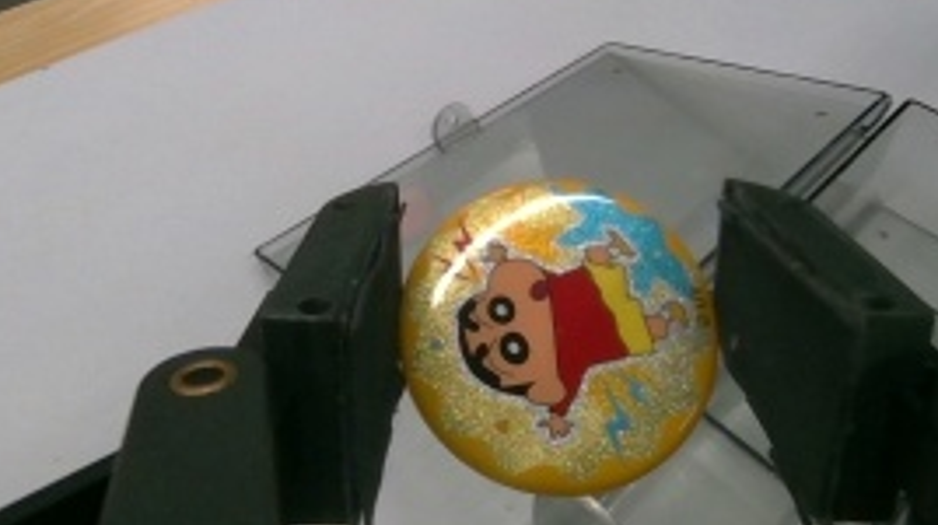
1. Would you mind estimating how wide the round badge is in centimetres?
3.7 cm.
